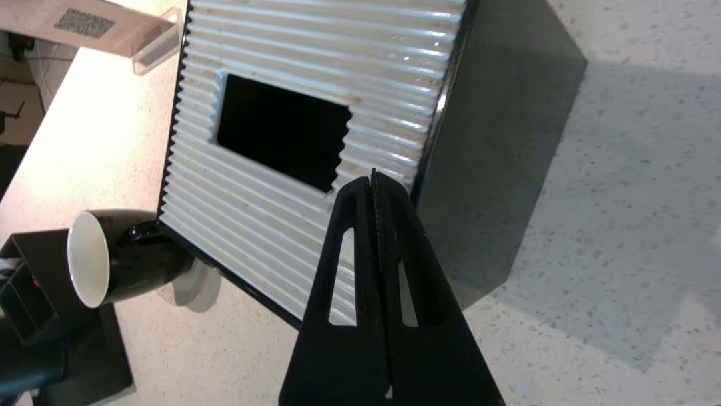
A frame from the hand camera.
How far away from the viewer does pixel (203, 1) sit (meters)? 0.180 m
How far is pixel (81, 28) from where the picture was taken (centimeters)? 41.0 cm
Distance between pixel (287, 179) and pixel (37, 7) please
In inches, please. 14.6 in
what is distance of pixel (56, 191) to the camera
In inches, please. 25.7 in
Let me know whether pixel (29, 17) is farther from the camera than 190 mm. yes
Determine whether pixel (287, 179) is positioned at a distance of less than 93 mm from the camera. no
